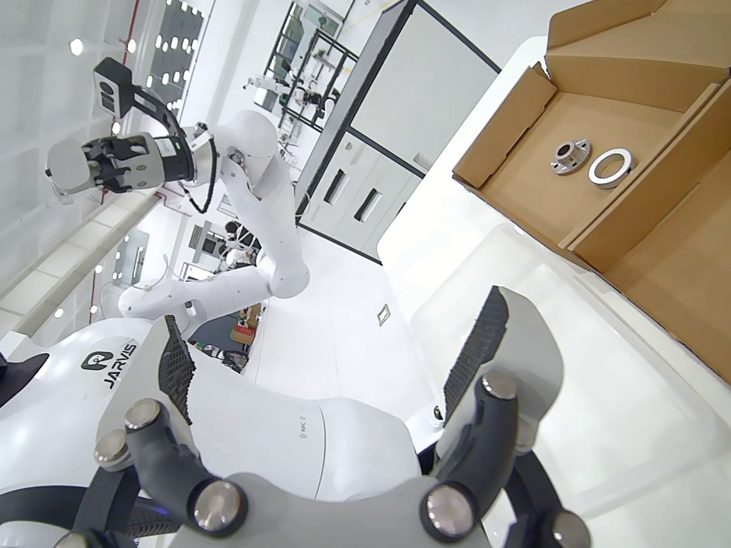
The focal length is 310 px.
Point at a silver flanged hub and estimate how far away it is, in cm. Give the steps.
Location: (573, 153)
Endpoints: (554, 172), (586, 139)
Apparent size = √((586 - 554)² + (172 - 139)²) = 46 px
True size ≈ 6.0 cm
Distance from the camera = focal length · true size / apparent size = 310 · 6.0 / 46 = 40.4 cm
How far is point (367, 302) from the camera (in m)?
2.676
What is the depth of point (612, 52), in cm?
35.5
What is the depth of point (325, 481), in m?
0.455
